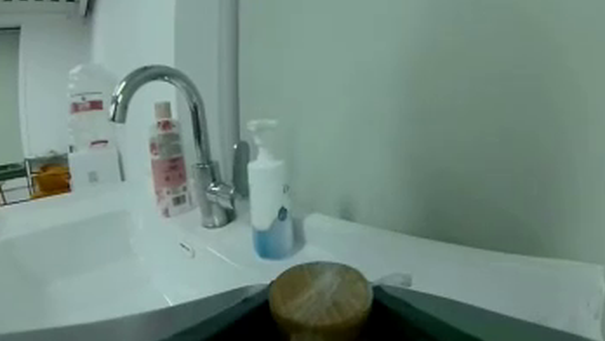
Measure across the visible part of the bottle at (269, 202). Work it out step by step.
Actual span ≈ 16.2 cm
Opposite edges: (259, 119), (276, 259)
Apparent span = √((276 − 259)² + (259 − 119)²) = 141 px
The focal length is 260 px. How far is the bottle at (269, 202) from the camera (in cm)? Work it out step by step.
Distance from the camera = focal length × actual span / apparent span = 260 × 16.2 / 141 = 29.9 cm
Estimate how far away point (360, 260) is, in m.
0.278
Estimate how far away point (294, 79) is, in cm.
56.8
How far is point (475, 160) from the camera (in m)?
0.357
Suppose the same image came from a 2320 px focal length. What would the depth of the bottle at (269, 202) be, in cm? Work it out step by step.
Distance from the camera = focal length × actual span / apparent span = 2320 × 16.2 / 141 = 266.6 cm
